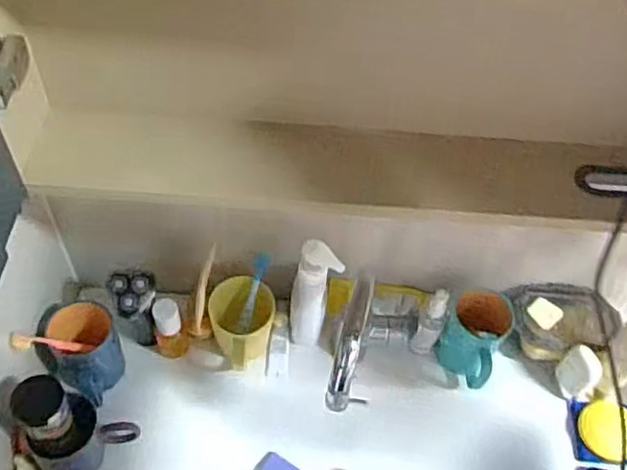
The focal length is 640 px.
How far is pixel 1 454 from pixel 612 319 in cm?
77.7

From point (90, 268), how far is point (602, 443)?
0.788 m

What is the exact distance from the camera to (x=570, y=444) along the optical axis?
855 mm

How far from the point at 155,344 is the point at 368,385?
0.335 m

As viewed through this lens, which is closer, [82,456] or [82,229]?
[82,456]

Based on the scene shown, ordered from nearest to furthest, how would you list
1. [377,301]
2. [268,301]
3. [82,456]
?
[82,456]
[268,301]
[377,301]

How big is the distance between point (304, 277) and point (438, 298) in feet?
0.594

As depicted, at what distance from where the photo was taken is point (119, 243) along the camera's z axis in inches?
41.07

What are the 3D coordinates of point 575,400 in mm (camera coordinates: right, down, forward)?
(359, 226, 876)

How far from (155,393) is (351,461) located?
30.8cm

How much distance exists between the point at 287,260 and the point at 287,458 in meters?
0.311

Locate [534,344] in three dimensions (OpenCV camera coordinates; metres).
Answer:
(0.305, 0.152, 0.883)

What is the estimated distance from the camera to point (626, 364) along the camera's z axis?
81.6 cm

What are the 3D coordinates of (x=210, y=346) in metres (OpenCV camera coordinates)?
(-0.145, 0.157, 0.900)

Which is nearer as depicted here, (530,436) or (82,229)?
(530,436)

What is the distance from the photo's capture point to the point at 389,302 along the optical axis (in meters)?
0.945

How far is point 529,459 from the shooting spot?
87.8 cm

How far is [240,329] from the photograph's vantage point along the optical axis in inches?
33.79

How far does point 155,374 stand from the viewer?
0.878 metres

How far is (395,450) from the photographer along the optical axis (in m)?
0.956

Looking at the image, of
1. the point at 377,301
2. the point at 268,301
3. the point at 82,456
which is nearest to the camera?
the point at 82,456

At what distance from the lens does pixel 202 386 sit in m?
0.903

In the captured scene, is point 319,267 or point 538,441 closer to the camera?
point 319,267
